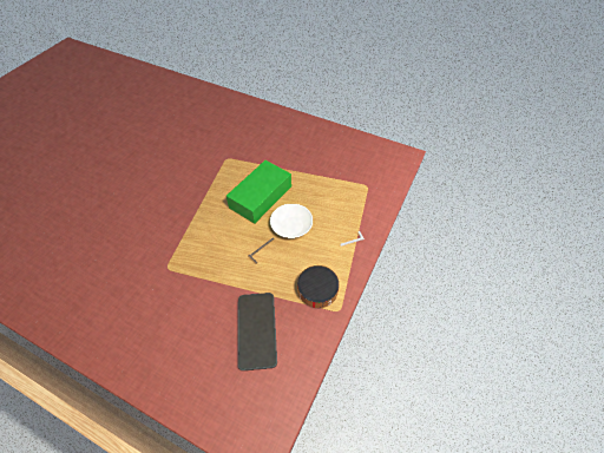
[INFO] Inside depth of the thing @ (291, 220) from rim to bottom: 22 mm
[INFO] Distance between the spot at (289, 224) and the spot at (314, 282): 180 mm
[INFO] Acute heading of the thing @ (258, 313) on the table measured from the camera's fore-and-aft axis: 5°
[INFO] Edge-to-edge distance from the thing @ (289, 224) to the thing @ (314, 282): 83 mm
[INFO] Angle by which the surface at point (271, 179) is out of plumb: 90°
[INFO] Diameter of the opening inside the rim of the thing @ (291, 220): 94 mm
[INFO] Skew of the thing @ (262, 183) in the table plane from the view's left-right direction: 54°
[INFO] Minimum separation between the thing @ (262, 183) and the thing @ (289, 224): 26 mm
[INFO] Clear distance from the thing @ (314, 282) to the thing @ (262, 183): 182 mm
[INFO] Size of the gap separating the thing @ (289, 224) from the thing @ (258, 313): 131 mm
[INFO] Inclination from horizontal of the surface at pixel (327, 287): 0°
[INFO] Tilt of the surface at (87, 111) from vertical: 90°
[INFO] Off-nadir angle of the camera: 36°
